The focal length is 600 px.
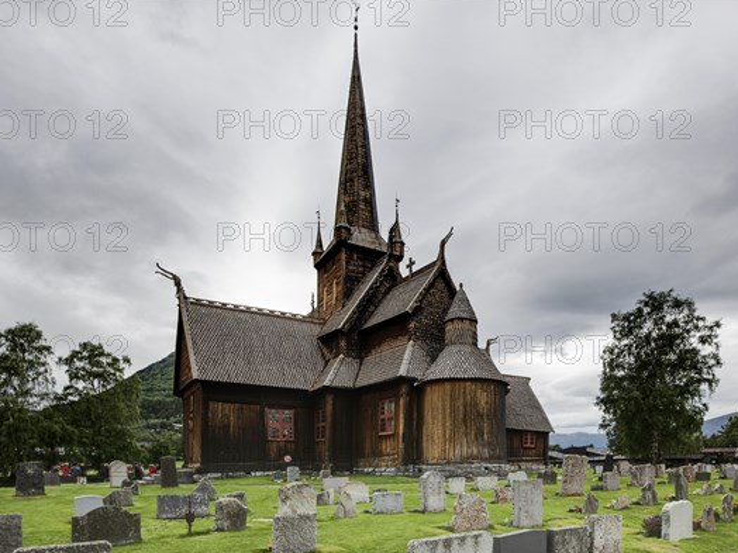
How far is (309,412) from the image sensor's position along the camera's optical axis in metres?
31.9

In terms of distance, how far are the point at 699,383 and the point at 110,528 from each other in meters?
41.0

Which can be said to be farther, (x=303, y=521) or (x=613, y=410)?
(x=613, y=410)

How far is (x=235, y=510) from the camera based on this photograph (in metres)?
12.2

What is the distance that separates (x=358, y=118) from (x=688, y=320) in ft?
88.8

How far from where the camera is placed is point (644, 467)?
24.1 metres

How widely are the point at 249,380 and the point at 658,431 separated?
92.7 ft

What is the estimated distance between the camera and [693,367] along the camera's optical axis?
137 ft

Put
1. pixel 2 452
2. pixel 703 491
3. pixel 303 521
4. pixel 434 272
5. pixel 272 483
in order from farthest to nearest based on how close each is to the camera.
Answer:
1. pixel 2 452
2. pixel 434 272
3. pixel 272 483
4. pixel 703 491
5. pixel 303 521

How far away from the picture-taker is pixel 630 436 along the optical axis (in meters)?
41.9

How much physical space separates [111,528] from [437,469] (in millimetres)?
17806

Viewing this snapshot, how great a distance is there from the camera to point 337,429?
30585 millimetres

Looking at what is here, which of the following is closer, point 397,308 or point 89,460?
point 397,308

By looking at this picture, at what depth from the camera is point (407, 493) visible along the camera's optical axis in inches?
774

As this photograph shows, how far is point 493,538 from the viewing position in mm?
7762

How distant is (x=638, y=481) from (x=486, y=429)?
614 centimetres

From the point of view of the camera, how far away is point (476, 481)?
818 inches

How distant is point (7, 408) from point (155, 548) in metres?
33.4

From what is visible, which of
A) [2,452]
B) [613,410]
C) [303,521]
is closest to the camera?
[303,521]

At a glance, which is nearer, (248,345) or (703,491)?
(703,491)

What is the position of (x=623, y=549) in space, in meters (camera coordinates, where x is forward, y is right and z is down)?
(11.03, 4.61, 4.96)

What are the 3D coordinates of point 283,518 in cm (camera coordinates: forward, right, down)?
(992, -141, 401)

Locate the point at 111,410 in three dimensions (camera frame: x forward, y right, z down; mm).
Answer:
(43307, -18682, 9726)
